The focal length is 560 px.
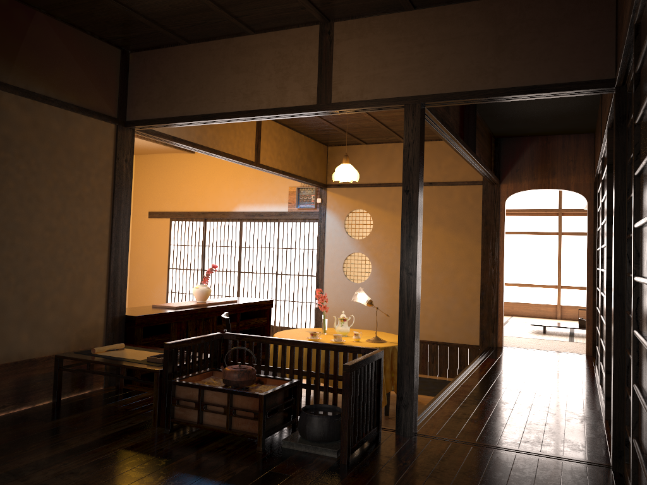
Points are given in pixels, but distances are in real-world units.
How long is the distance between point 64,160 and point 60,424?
1.74 m

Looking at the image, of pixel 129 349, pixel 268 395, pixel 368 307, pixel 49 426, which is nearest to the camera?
pixel 268 395

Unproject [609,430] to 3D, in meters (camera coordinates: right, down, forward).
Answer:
(1.83, 1.30, 3.58)

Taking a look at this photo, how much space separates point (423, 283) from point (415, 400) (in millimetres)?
3995

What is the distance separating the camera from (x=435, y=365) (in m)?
7.14

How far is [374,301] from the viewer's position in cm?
753

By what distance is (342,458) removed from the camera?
285 centimetres

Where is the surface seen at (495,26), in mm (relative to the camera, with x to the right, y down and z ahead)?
(1003, -1162, 3262)

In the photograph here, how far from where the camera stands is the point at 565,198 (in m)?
14.5

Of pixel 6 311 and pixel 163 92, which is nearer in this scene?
pixel 6 311

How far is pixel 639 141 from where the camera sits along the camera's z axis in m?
2.06

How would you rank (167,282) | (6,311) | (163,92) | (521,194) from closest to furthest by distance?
(6,311) < (163,92) < (167,282) < (521,194)

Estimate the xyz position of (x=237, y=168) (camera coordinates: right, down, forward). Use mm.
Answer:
(-1308, -887, 8558)

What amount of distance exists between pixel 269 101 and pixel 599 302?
377cm

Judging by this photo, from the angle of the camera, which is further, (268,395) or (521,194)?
(521,194)

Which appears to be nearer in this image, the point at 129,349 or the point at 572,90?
the point at 572,90

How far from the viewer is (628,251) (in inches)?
113

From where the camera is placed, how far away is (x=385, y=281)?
748cm

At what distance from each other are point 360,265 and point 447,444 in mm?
6277

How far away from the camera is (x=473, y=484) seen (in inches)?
104

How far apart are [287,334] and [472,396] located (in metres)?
1.97

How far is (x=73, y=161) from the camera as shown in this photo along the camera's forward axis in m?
3.95

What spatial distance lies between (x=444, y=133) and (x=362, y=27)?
1.08 m
